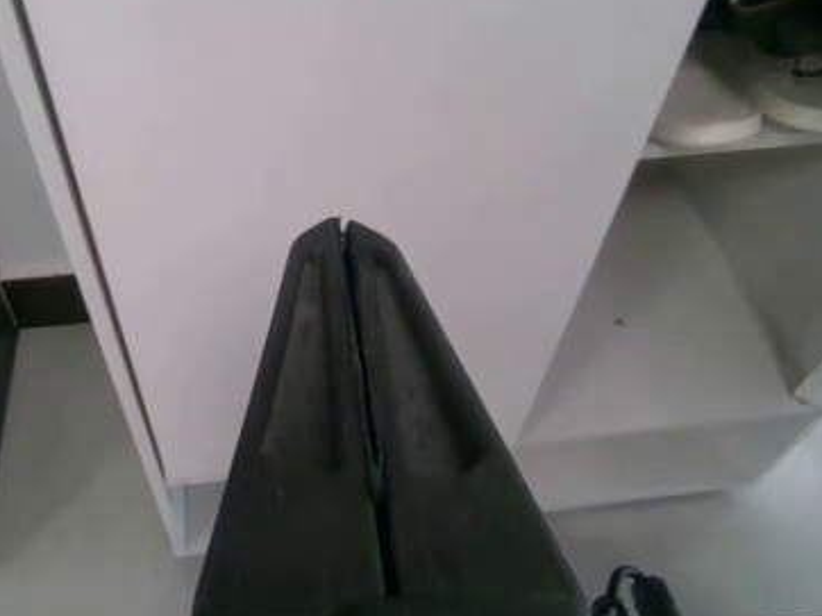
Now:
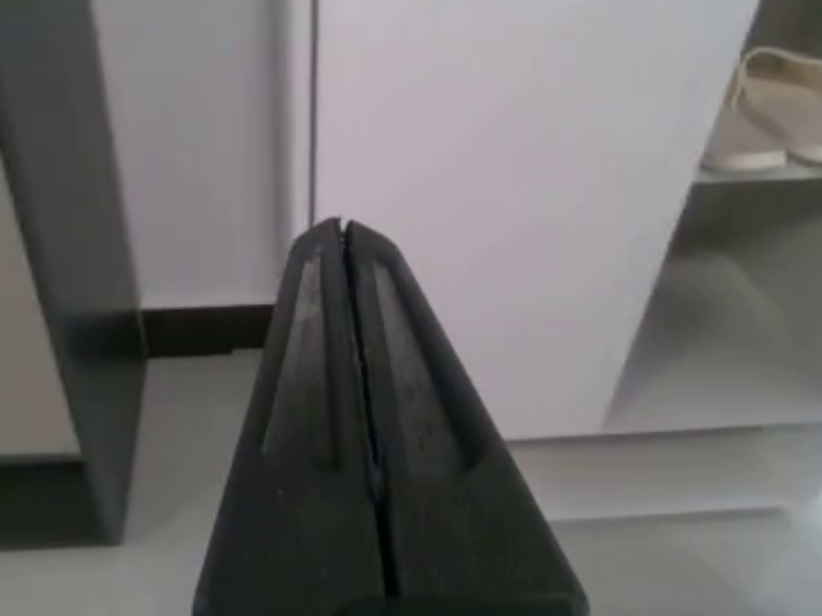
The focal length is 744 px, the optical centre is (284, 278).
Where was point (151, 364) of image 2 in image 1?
[23, 336]
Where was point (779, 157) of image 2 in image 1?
[752, 125]
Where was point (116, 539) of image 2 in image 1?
out of view
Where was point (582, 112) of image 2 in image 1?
[459, 105]
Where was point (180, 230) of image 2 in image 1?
[31, 191]
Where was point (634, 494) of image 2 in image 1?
[560, 484]
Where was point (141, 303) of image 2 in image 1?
out of view
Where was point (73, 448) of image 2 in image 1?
out of view
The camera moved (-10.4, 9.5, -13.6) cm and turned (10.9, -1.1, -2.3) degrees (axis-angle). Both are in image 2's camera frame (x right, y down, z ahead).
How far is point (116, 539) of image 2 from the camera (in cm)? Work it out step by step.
Match in image 1: out of view, so can't triangulate
Estimated depth ≈ 70.9 cm
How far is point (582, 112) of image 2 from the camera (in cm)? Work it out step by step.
Match in image 1: (459, 105)
Lens distortion: small
Without the rotation = (459, 105) rotated by (-10.9, 1.1, 2.3) degrees = (474, 256)
Shift in y = 256 - 112 = 144 px
Pixels from centre = 256 - 278 = -22 px
Depth = (focal length · move down - pixels from centre · move ahead) / shift = (744 · 9.5 - (-22) · (-13.6)) / 144 = (7068 - 299.2) / 144 = 6768.8 / 144 = 47.0 cm
